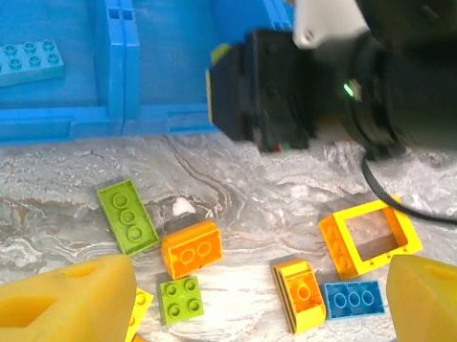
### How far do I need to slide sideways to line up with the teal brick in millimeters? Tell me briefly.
Looks like 220 mm to the left.

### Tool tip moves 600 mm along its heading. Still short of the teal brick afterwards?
Nope

